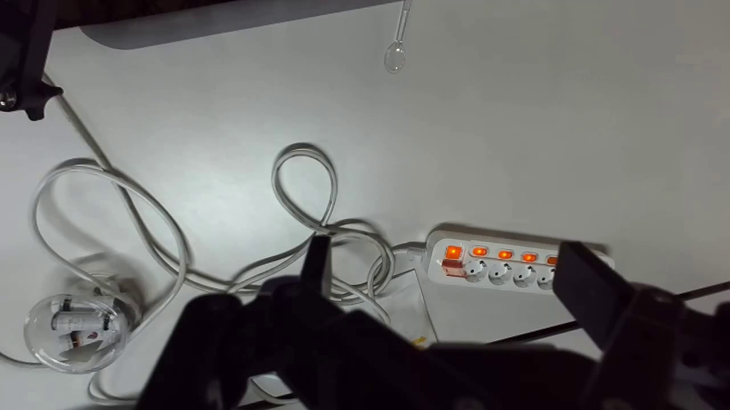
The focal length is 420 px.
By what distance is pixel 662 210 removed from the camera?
701 millimetres

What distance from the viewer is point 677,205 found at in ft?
2.304

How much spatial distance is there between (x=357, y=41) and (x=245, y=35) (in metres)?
0.142

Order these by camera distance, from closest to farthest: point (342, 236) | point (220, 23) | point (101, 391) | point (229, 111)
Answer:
point (220, 23)
point (229, 111)
point (342, 236)
point (101, 391)

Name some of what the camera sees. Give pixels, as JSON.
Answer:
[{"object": "clear container", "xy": [74, 359]}]

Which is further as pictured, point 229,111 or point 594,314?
point 229,111

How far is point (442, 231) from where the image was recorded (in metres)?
0.640

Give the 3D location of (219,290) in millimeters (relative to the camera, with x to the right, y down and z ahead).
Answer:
(-214, 120, 606)

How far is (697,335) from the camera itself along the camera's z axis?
11.2 centimetres

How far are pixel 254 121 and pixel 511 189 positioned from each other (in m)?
0.394

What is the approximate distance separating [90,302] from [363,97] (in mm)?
453

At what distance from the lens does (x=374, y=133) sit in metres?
0.588

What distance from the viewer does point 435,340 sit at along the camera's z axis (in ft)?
2.311

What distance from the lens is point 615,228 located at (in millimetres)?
698

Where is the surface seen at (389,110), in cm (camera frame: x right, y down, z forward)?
(3.1, -13.4, 58.1)

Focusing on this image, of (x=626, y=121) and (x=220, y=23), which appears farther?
(x=626, y=121)

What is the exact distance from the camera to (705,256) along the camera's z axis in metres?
0.747

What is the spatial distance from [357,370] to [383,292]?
0.586m
